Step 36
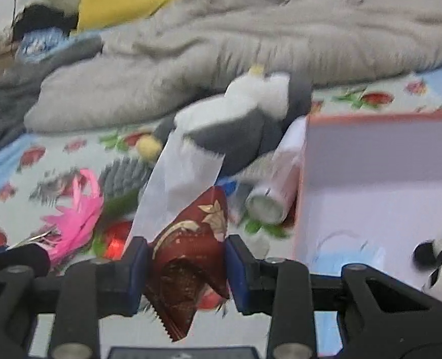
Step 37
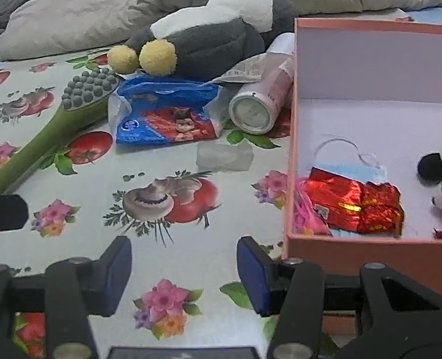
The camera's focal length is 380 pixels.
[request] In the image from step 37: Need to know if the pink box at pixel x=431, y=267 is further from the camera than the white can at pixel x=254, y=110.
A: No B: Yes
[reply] A
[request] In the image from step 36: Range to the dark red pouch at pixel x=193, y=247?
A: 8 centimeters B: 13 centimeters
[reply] B
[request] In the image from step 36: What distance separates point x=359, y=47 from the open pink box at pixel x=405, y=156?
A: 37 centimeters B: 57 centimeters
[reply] A
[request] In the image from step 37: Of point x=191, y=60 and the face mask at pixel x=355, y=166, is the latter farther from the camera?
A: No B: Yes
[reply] A
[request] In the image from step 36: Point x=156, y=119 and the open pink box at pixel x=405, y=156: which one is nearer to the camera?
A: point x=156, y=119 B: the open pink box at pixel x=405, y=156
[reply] B
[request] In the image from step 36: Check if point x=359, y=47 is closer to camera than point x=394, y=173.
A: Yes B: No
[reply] B
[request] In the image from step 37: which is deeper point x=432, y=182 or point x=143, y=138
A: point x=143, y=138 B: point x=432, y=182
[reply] A
